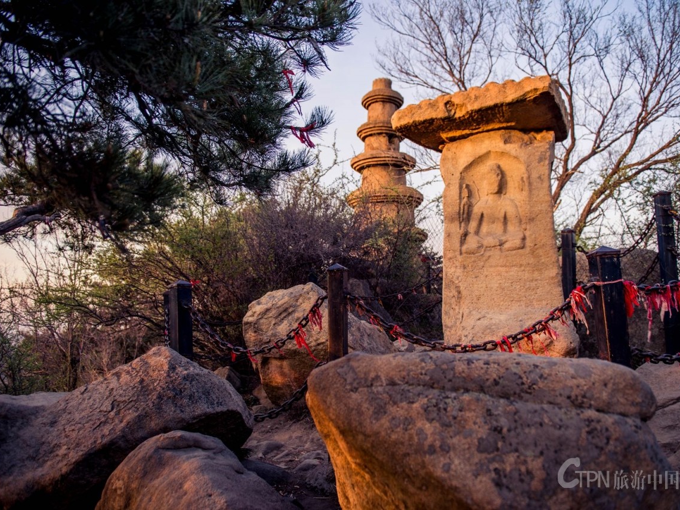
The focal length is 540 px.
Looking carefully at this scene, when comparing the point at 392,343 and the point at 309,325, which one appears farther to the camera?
the point at 392,343

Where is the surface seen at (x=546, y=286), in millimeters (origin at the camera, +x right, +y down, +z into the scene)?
(1978, 303, 5081)

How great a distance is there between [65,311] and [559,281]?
5.43 metres

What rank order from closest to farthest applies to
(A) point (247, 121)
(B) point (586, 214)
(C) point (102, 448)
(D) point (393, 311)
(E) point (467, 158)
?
(C) point (102, 448)
(A) point (247, 121)
(E) point (467, 158)
(D) point (393, 311)
(B) point (586, 214)

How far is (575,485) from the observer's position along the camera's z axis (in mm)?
1572

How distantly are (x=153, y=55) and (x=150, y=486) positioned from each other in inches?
74.0

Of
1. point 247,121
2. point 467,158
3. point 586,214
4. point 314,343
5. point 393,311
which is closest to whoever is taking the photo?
point 247,121

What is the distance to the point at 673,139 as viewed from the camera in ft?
36.4

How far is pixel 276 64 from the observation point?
11.9 ft

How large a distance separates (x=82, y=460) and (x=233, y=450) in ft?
2.88

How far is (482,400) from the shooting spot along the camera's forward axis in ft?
5.81

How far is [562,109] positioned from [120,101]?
393cm

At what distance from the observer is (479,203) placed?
18.4 feet

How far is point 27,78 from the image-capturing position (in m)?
2.44

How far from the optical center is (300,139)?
379 centimetres

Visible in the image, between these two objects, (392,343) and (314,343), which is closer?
(314,343)

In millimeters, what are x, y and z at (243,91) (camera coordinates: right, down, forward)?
(-621, -1055, 3483)

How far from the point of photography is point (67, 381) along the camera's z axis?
6231 millimetres

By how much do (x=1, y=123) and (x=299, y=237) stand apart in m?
4.60

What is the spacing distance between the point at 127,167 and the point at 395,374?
5.76 ft

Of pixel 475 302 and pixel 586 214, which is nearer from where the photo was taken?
pixel 475 302

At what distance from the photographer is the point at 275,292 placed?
17.2 ft

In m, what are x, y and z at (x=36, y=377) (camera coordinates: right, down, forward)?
(-3.45, 1.40, 6.21)
